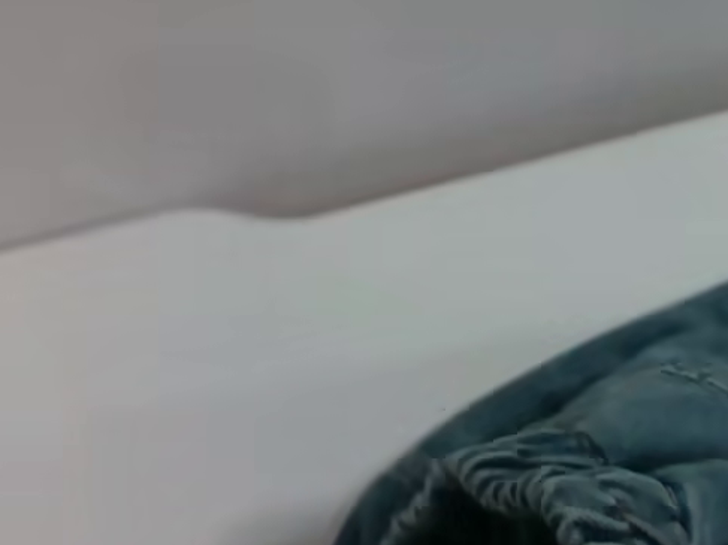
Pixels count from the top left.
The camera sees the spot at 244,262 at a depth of 403 mm.
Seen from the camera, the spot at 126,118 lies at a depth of 384 mm.
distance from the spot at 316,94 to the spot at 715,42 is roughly 210 mm
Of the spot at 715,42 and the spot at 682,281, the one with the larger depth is the spot at 715,42.
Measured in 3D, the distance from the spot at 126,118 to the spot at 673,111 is 294 mm.
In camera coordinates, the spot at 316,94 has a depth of 409 mm.
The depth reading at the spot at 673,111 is 504 mm.
